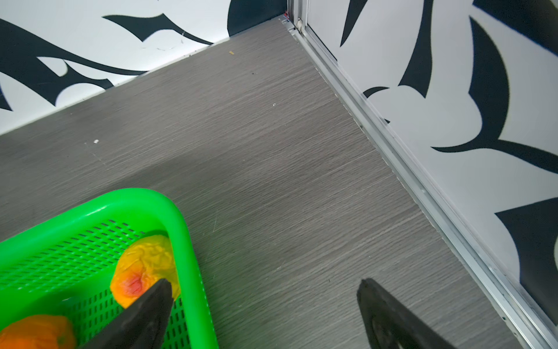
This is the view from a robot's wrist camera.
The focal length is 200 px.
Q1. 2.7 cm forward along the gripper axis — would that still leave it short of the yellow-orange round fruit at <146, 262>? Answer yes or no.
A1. yes

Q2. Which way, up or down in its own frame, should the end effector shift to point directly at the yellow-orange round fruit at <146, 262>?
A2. Move the gripper down.

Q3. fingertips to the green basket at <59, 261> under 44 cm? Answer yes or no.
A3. yes

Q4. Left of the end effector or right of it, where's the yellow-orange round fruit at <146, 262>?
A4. That's left.

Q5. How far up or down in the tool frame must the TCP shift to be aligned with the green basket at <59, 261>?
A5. It's 7.2 cm down.

